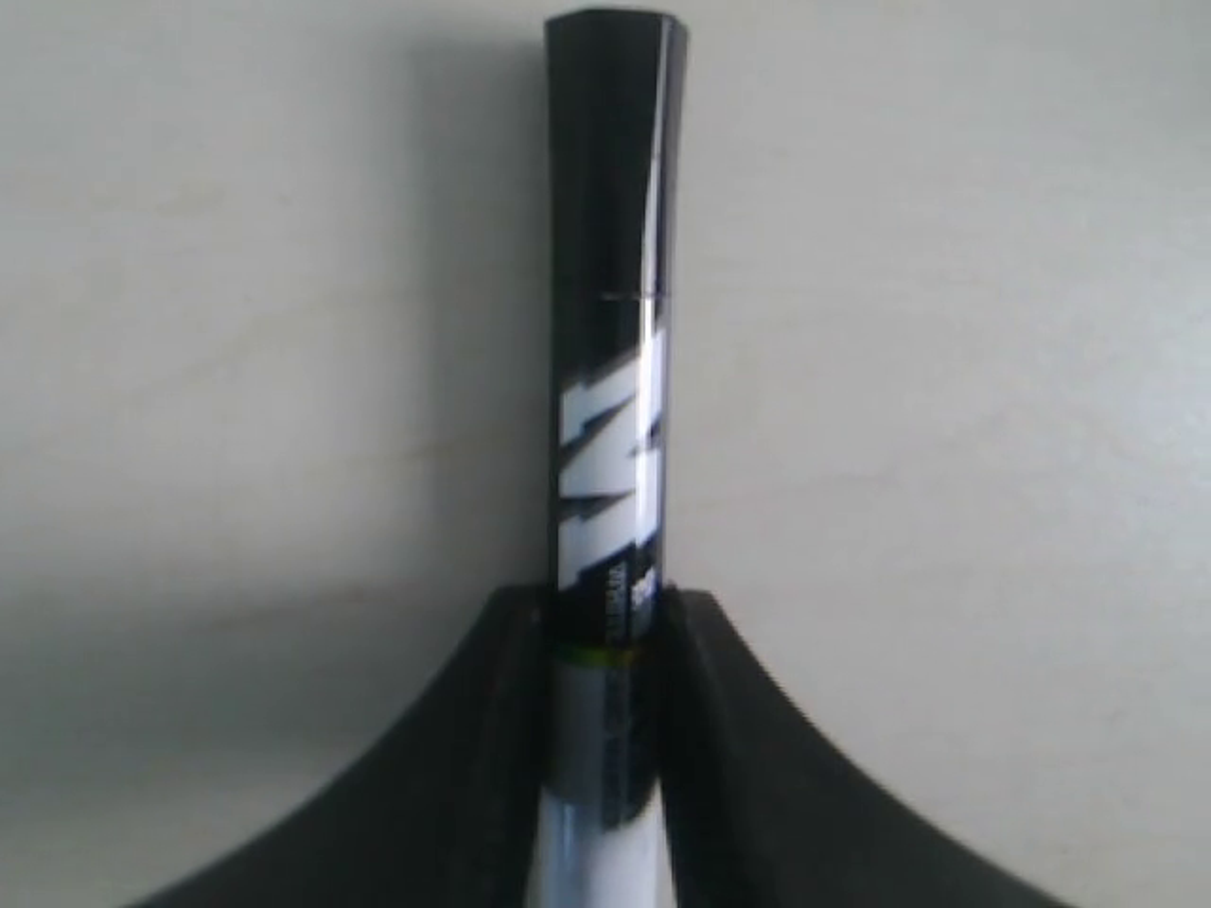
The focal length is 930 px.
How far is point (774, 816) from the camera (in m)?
0.070
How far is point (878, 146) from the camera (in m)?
0.121
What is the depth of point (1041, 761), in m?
0.139
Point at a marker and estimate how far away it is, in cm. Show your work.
Pixel: (615, 61)
Endpoints: (551, 458), (663, 459)
Apparent size = √((663 - 551)² + (459 - 458)²) = 112 px
Real size ≈ 1.3 cm
Depth = focal length × real size / apparent size = 930 × 1.3 / 112 = 10.8 cm
